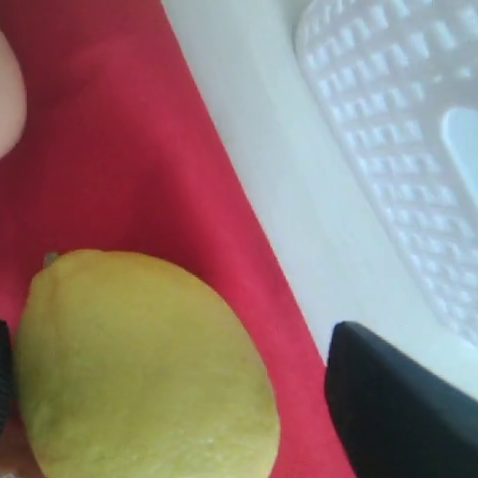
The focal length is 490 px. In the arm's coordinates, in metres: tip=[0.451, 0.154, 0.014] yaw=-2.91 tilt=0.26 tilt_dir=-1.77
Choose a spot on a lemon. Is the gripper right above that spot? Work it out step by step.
Lemon: at (140, 368)
Where the gripper would land: (174, 356)
Error right in the image ~ -0.010 m
Error up in the image ~ 0.005 m, ignoring height (the point only appears below the landing spot because of the viewpoint)
Image right, in the arm's axes = (cos(yaw), sin(yaw)) = (cos(-2.91), sin(-2.91)) = (-0.973, -0.230)
Image up, in the arm's axes = (-sin(yaw), cos(yaw)) = (0.230, -0.973)
Move = error right * image right + error up * image up = -0.010 * (-0.973, -0.230) + 0.005 * (0.230, -0.973) = (0.011, -0.003) m
Target = tip + move = (0.451, 0.154) + (0.011, -0.003) = (0.462, 0.151) m
Distance to move = sqrt(0.011**2 + (-0.003)**2) = 0.011 m
Lined up (within 0.02 m)? 0.011 < 0.02, so yes
